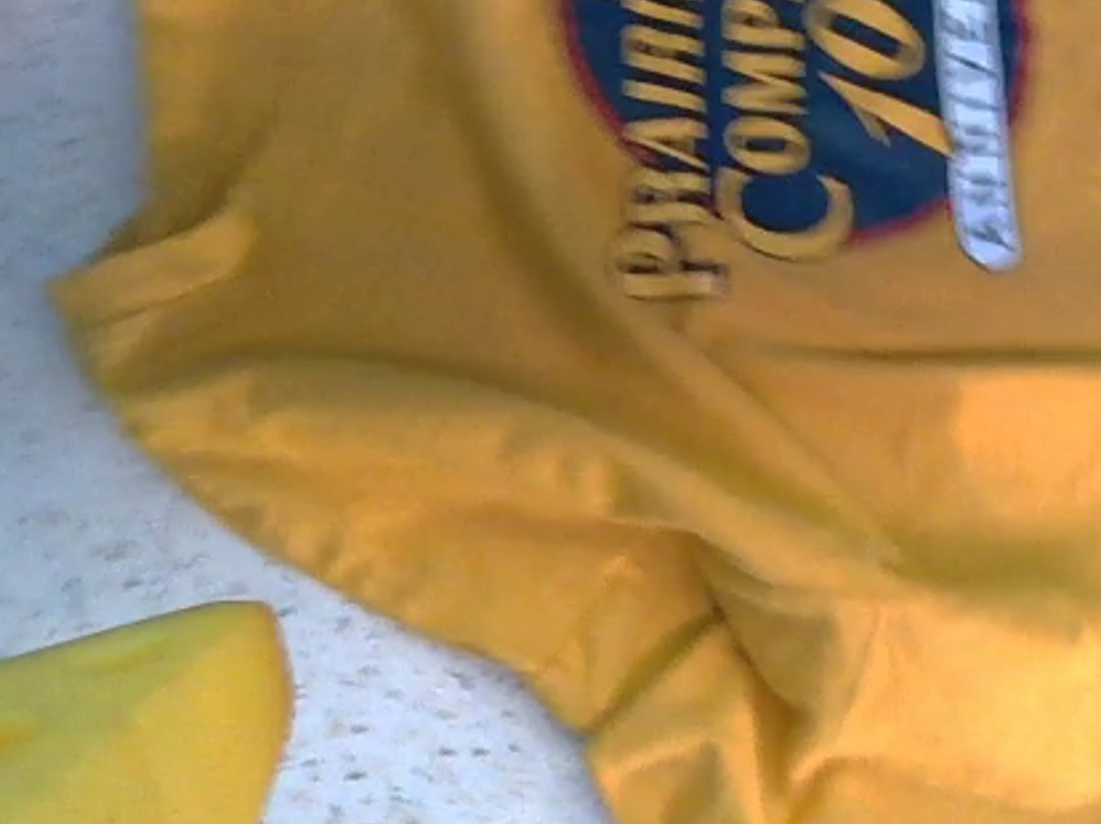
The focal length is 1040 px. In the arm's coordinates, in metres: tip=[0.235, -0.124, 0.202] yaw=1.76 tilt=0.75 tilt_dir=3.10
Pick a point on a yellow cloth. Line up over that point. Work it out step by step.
Yellow cloth: at (543, 296)
Spot straight below the gripper: (569, 591)
Gap right in the picture ≈ -0.010 m
Gap up in the picture ≈ 0.080 m
Picture right, in the arm's axes = (cos(yaw), sin(yaw)) = (cos(1.76), sin(1.76)) = (-0.188, 0.982)
Picture up, in the arm's axes = (-sin(yaw), cos(yaw)) = (-0.982, -0.188)
Move = gap right * picture right + gap up * picture up = -0.010 * (-0.188, 0.982) + 0.080 * (-0.982, -0.188) = (-0.077, -0.025) m
New position = tip + move = (0.235, -0.124) + (-0.077, -0.025) = (0.158, -0.149) m
Length of the move = sqrt((-0.077)^2 + (-0.025)^2) = 0.081 m
Lined up before moving (within 0.02 m)? 0.081 >= 0.02, so no
